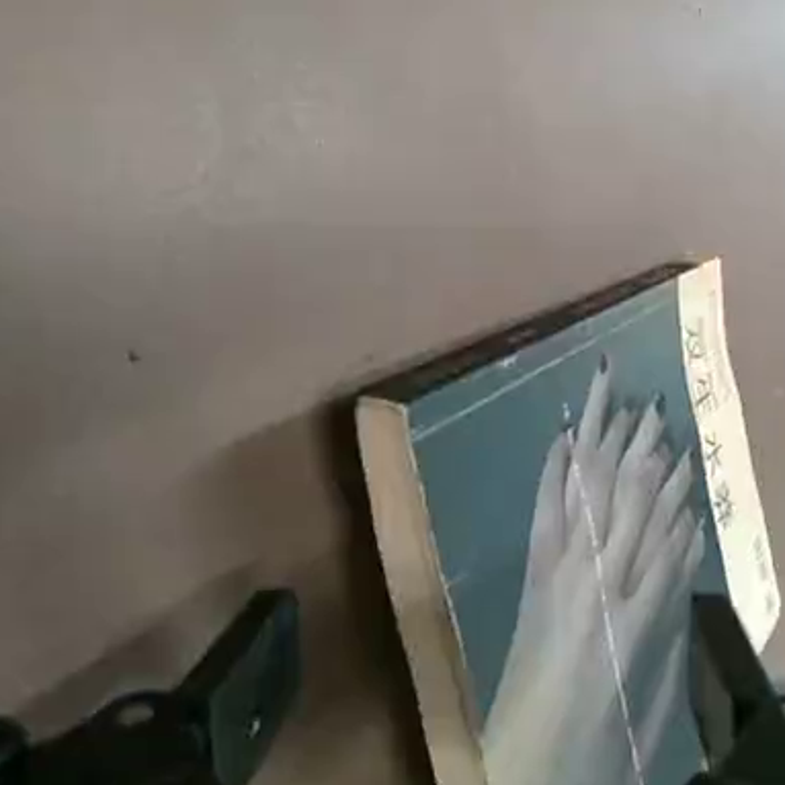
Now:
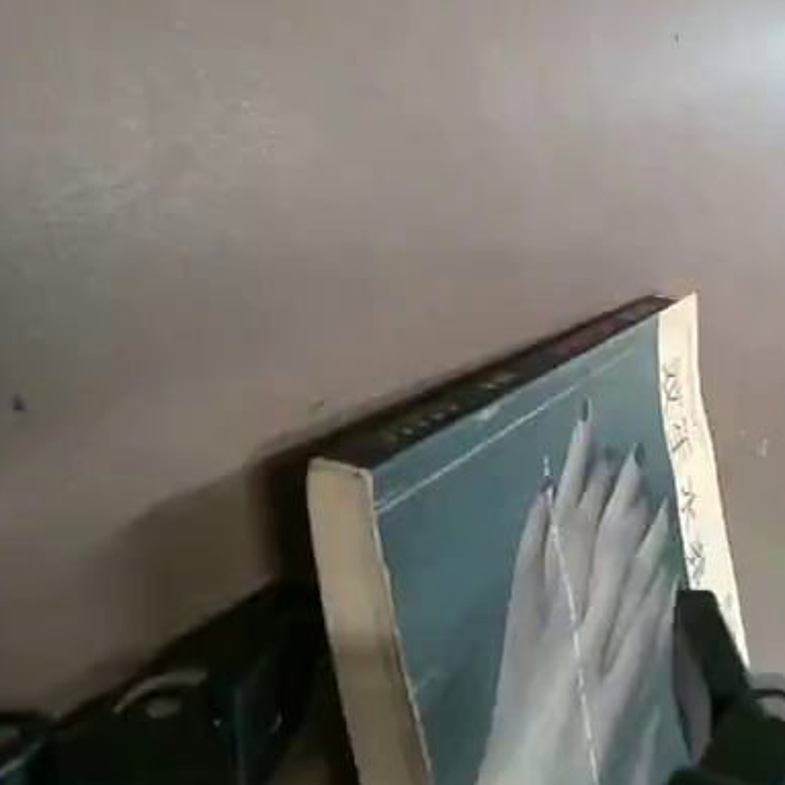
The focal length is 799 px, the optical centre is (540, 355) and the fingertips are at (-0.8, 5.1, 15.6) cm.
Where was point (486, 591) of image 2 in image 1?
[511, 512]
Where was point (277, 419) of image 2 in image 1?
[334, 369]
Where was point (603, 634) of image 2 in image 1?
[625, 562]
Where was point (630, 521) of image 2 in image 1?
[651, 465]
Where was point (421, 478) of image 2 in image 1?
[451, 413]
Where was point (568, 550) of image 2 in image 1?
[589, 485]
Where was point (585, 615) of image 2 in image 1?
[606, 543]
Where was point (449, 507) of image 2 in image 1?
[477, 439]
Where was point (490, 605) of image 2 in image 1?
[514, 525]
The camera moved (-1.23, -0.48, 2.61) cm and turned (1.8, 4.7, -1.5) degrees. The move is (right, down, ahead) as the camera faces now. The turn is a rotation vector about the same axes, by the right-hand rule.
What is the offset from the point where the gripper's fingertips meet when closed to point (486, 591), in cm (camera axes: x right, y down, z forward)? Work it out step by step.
Same point in image 1: (511, 512)
Lens distortion: small
Without the rotation = (511, 512) rotated by (-1.8, -4.7, 1.5) degrees = (440, 538)
Disparity in y = 538 - 591 = -53 px
Pixels from centre = 538 - 355 = 183 px
Depth = (focal length * move down - pixels from centre * move ahead) / disparity = (799 * (-0.48) - 183 * 2.61) / (-53) = (-383.52 - 477.63) / (-53) = -861.15 / (-53) = 16.2 cm
Right of the camera = (x - centre x) * depth / focal length = (486 - 540) * 16.2 / 799 = -1.1 cm
Down from the camera = (y - centre y) * depth / focal length = (591 - 355) * 16.2 / 799 = 4.8 cm
From the fingertips = (right, down, depth) - fingertips = (-1.1, 4.8, 16.2) - (-0.8, 5.1, 15.6) = (-0.3, -0.3, 0.6) cm
Would the fingertips close on that exact spot? maybe
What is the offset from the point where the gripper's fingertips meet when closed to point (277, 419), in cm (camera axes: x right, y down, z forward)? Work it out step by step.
Same point in image 1: (334, 369)
Lens distortion: small
Without the rotation = (334, 369) rotated by (-1.8, -4.7, 1.5) degrees = (262, 388)
Disparity in y = 388 - 419 = -31 px
Pixels from centre = 388 - 355 = 33 px
Depth = (focal length * move down - pixels from centre * move ahead) / disparity = (799 * (-0.48) - 33 * 2.61) / (-31) = (-383.52 - 86.13) / (-31) = -469.65 / (-31) = 15.1 cm
Right of the camera = (x - centre x) * depth / focal length = (277 - 540) * 15.1 / 799 = -5.0 cm
Down from the camera = (y - centre y) * depth / focal length = (419 - 355) * 15.1 / 799 = 1.2 cm
From the fingertips = (right, down, depth) - fingertips = (-5.0, 1.2, 15.1) - (-0.8, 5.1, 15.6) = (-4.2, -3.9, -0.5) cm
Would the fingertips close on that exact spot? no
